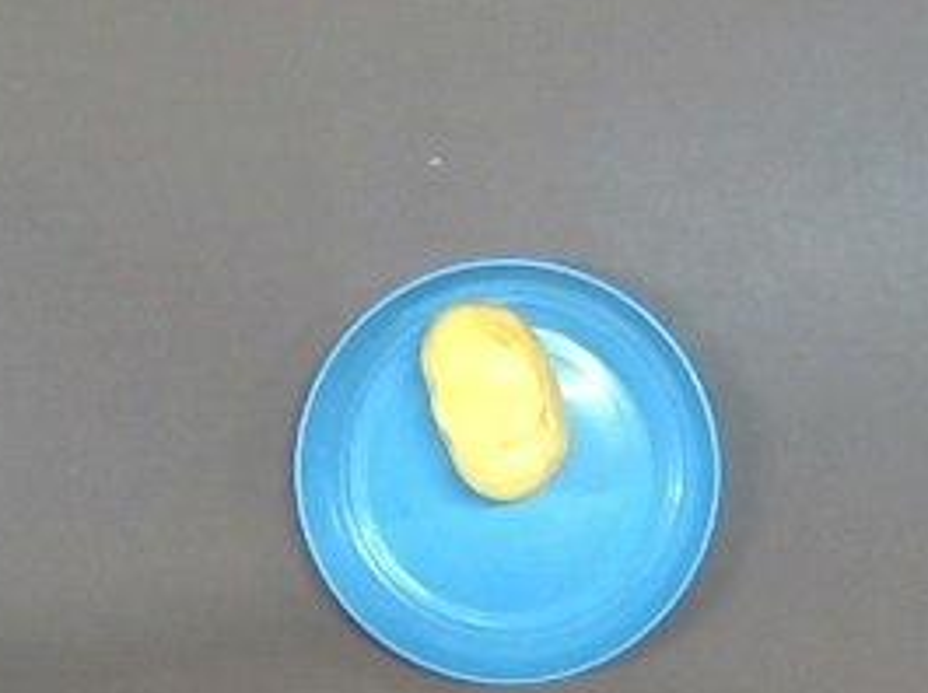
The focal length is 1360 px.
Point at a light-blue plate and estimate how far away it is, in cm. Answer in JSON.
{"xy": [534, 589], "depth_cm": 64.2}
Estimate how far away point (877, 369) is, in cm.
63.4
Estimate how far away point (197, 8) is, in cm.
64.9
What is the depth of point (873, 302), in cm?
63.3
